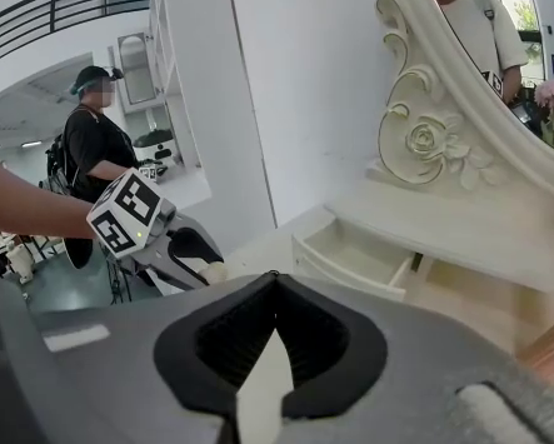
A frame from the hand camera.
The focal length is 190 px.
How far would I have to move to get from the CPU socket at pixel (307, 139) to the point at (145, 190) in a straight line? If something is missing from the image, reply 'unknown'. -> unknown
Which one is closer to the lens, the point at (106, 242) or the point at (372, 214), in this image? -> From the camera's viewpoint, the closer of the point at (106, 242) and the point at (372, 214) is the point at (106, 242).
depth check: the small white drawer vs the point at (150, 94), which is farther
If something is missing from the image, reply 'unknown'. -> Comparing the point at (150, 94) and the small white drawer, the more distant object is the point at (150, 94).
